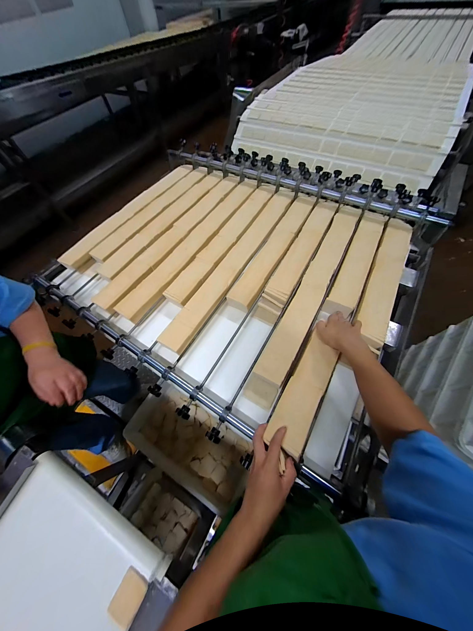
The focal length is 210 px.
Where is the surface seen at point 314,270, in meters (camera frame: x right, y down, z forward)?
(0.245, -0.141, 0.644)

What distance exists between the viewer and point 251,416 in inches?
20.16

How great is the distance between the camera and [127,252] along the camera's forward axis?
2.549 feet

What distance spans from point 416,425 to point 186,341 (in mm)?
514

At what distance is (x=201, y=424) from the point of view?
3.812 feet

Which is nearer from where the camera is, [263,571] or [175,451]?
[263,571]

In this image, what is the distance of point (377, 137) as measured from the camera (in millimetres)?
1030

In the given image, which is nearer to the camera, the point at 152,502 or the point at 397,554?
the point at 397,554

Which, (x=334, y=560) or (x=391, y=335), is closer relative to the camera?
(x=334, y=560)

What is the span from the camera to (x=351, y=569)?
20.5 centimetres

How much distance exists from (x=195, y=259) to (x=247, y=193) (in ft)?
1.289

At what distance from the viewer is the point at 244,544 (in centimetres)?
30.6

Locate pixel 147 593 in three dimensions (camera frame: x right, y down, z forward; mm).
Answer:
(-177, 552, 409)

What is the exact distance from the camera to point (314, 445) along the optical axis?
48.7 cm

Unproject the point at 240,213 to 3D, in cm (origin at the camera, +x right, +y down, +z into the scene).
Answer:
(1.8, -40.7, 81.6)

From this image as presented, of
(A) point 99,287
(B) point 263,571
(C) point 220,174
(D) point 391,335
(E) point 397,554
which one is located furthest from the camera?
(C) point 220,174

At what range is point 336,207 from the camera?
2.546 ft

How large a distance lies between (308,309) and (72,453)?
1599 mm

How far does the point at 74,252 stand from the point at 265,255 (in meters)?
0.711

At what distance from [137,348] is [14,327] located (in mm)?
291

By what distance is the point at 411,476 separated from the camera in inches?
10.88

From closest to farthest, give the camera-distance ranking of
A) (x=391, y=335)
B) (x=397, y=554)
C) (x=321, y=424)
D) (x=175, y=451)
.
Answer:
(x=397, y=554)
(x=321, y=424)
(x=391, y=335)
(x=175, y=451)

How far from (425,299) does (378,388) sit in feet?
4.049
